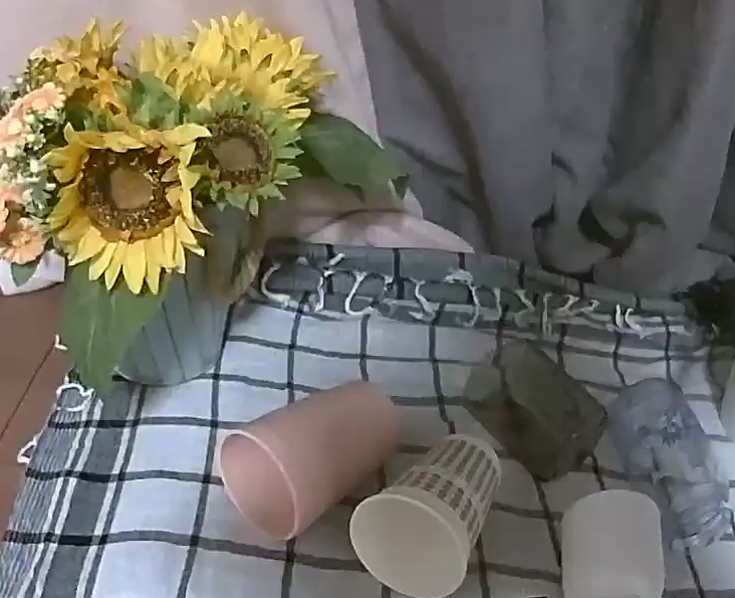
<question>The patterned paper cup near (431, 515) is how far from the camera?</question>
<answer>31.0 cm.</answer>
<question>What's the range from the camera to the sunflower vase near (155, 198)?</question>
<answer>30.9 cm.</answer>
<question>What's the distance from my viewpoint to the frosted white cup near (614, 557)?</question>
<answer>31.4 cm.</answer>
<question>So how far away from us is the pink cup near (305, 454) in this picture?</question>
<answer>34.0 cm.</answer>
<question>Is the distance from the camera to the surface at (542, 196) greater than the distance to the surface at (668, 136)? Answer yes or no.</question>
<answer>Yes.</answer>
<question>Which is the more faraway one, the surface at (560, 316) or the surface at (78, 125)?</question>
<answer>The surface at (560, 316).</answer>
<question>What's the distance between the sunflower vase near (155, 198) and the patterned paper cup near (431, 515)?</question>
<answer>22.1 cm.</answer>
